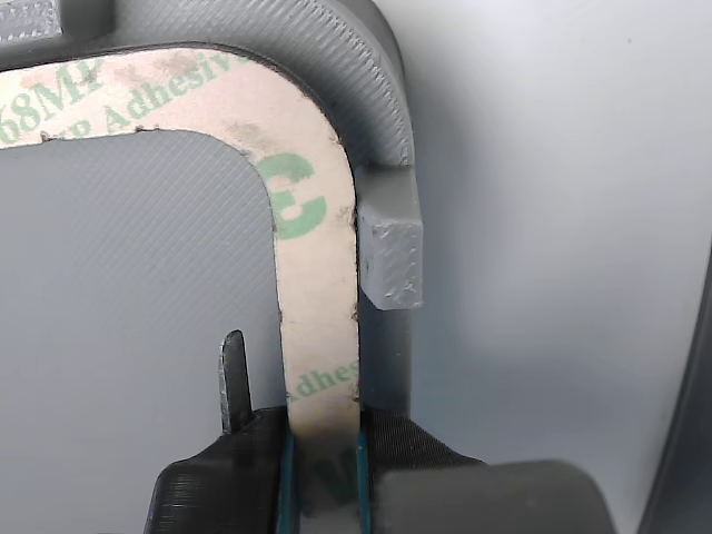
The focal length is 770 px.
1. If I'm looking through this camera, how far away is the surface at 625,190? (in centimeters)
About 17 cm.
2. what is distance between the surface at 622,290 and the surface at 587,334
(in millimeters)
About 14 mm.
